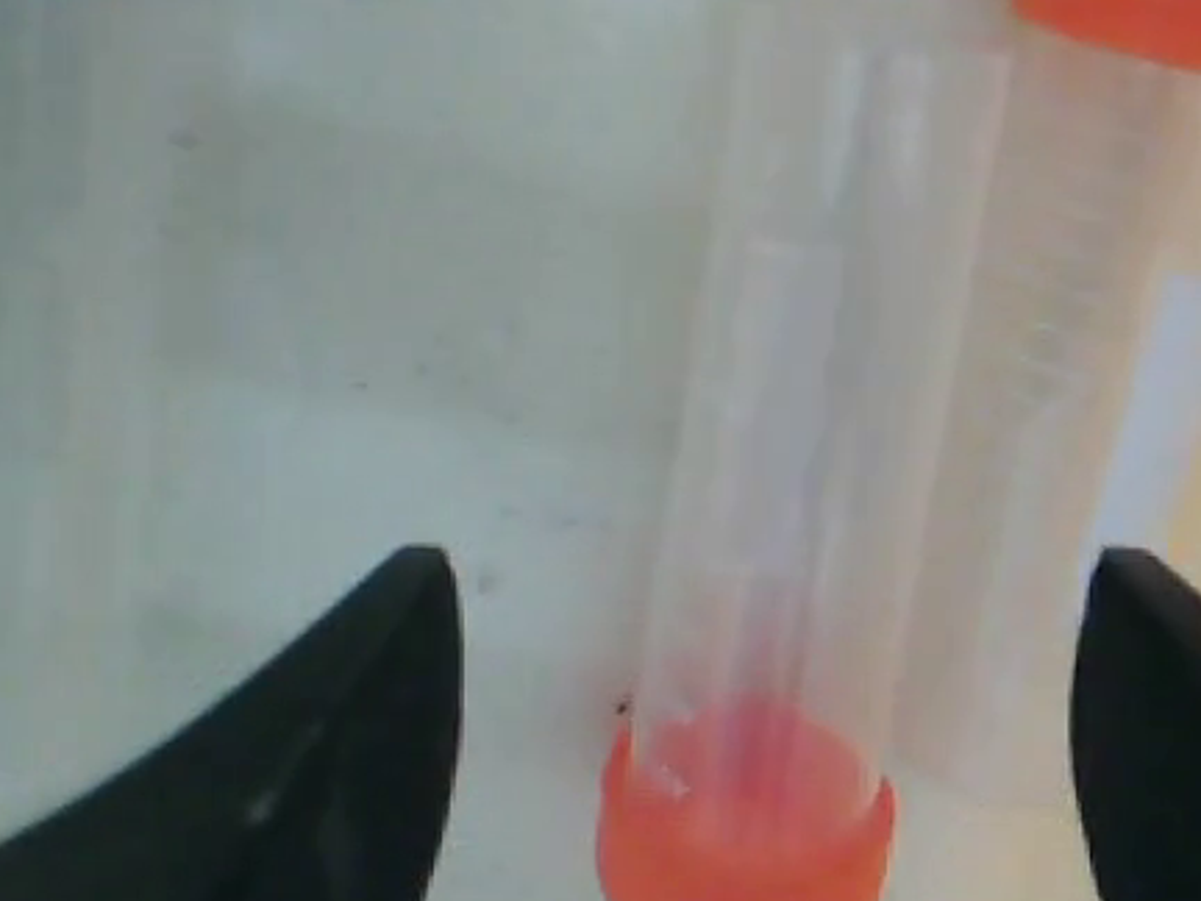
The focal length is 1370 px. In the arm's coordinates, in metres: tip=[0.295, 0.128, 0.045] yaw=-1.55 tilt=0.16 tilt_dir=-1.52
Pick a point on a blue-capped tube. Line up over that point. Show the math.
Blue-capped tube: pixel (26, 207)
Going straight down, the gripper lands at: (711, 414)
Offset right in the image ~ -0.071 m
Offset up in the image ~ 0.027 m
Image right, in the arm's axes = (cos(yaw), sin(yaw)) = (cos(-1.55), sin(-1.55)) = (0.021, -1.000)
Image up, in the arm's axes = (-sin(yaw), cos(yaw)) = (1.000, 0.021)
Move = offset right * image right + offset up * image up = -0.071 * (0.021, -1.000) + 0.027 * (1.000, 0.021) = (0.026, 0.072) m
Target = tip + move = (0.295, 0.128) + (0.026, 0.072) = (0.321, 0.200) m
Length of the move = sqrt(0.026**2 + 0.072**2) = 0.077 m
Lined up already (within 0.02 m)? 0.077 >= 0.02, so no
